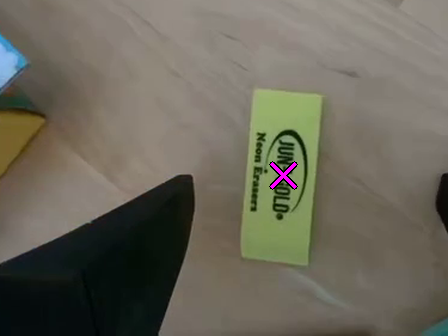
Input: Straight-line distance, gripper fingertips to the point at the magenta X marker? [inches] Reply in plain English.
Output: Distance from the fingertips to the point at the magenta X marker: 0.4 in.
